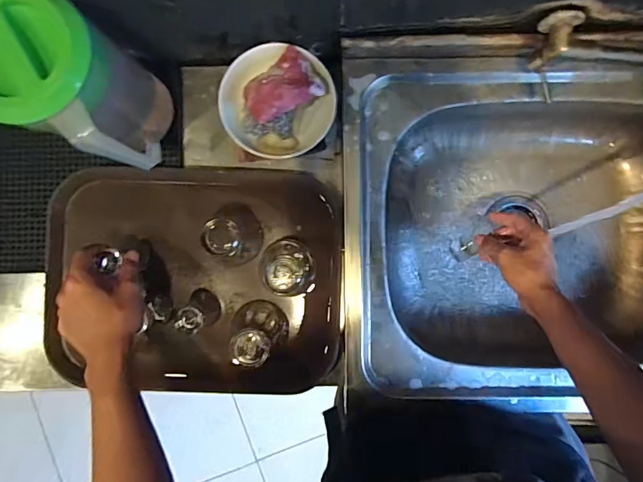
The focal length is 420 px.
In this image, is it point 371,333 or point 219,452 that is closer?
point 371,333

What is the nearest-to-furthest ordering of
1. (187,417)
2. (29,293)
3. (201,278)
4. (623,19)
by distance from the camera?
(623,19)
(201,278)
(29,293)
(187,417)

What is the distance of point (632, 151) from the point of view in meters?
0.647

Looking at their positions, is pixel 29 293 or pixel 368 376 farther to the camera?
pixel 29 293

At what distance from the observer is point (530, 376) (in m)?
0.589

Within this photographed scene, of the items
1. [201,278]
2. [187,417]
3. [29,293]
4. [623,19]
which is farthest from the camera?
[187,417]

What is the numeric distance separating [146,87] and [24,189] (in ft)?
1.663

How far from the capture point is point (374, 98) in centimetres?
57.6

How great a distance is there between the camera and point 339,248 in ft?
1.972

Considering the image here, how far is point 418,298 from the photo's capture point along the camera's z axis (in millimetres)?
715

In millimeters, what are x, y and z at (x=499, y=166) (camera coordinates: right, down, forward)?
(305, -127, 700)

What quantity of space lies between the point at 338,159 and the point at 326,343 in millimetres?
259

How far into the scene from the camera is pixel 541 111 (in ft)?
2.178

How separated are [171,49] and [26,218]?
0.580 m

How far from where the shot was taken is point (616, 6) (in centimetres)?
44.3

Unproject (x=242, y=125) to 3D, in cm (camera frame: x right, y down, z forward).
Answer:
(-10.5, -15.7, 56.8)

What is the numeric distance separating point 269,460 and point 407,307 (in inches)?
38.83

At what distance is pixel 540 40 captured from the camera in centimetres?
48.4

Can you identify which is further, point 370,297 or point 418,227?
point 418,227

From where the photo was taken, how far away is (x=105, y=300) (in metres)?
0.485

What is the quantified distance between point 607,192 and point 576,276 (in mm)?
150

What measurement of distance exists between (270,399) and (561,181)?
3.784ft

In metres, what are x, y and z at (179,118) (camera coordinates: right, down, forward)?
(-0.204, -0.179, 0.615)
